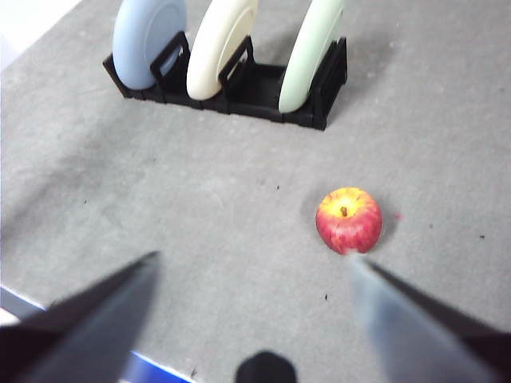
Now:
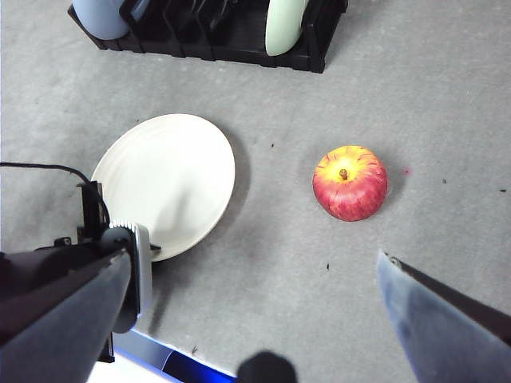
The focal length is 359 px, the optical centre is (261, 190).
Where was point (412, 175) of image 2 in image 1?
[402, 220]
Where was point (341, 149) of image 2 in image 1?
[342, 190]
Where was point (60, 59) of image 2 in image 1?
[86, 103]
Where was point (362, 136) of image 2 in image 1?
[358, 184]
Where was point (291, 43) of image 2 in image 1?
[299, 104]
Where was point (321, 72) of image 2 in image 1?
[323, 129]
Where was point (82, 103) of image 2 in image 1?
[103, 141]
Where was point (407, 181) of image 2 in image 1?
[398, 224]
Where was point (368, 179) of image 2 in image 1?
[366, 216]
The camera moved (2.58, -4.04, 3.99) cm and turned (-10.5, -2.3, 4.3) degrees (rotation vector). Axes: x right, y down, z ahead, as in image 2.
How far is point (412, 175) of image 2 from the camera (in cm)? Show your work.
In image 1: (402, 220)
Lens distortion: small
Corrected for the turn = (402, 220) rotated by (10.5, 2.3, -4.3) degrees = (419, 143)
Shift in y = 143 - 175 = -32 px
Pixels from centre = 143 - 190 = -47 px
Depth = (focal length * move down - pixels from centre * move ahead) / shift = (359 * (-4.04) - (-47) * 3.99) / (-32) = (-1450.36 - (-187.53)) / (-32) = -1262.83 / (-32) = 39.5 cm
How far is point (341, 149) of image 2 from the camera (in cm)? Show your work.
In image 1: (342, 190)
Lens distortion: small
Corrected for the turn = (342, 190) rotated by (10.5, 2.3, -4.3) degrees = (356, 116)
Shift in y = 116 - 149 = -33 px
Pixels from centre = 116 - 190 = -74 px
Depth = (focal length * move down - pixels from centre * move ahead) / shift = (359 * (-4.04) - (-74) * 3.99) / (-33) = (-1450.36 - (-295.26)) / (-33) = -1155.1 / (-33) = 35.0 cm
